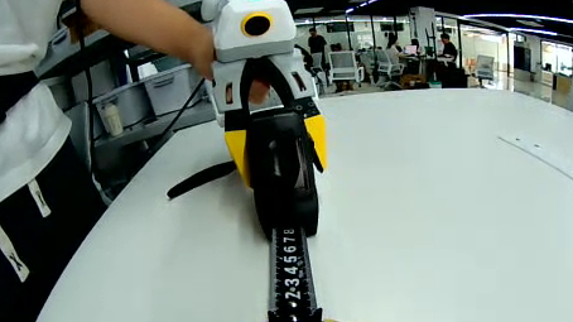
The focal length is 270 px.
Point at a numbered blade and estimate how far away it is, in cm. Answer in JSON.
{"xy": [295, 317], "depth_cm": 11.7}
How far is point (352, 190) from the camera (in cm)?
24.1
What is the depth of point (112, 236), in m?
0.23
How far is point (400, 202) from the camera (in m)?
0.21
